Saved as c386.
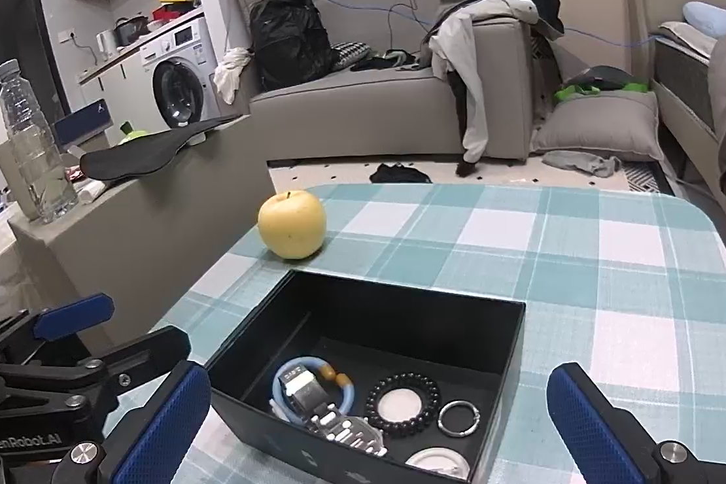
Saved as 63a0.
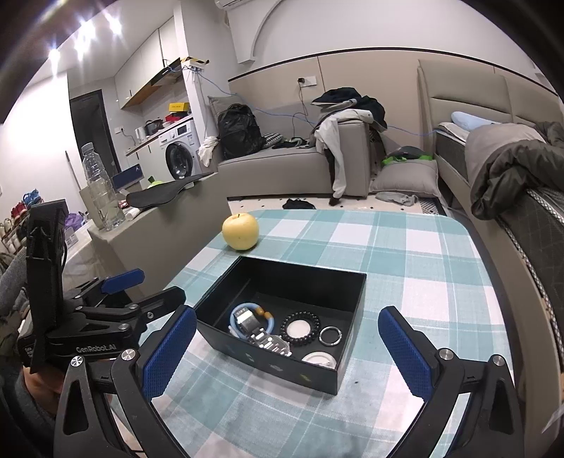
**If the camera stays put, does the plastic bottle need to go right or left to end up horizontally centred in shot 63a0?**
right

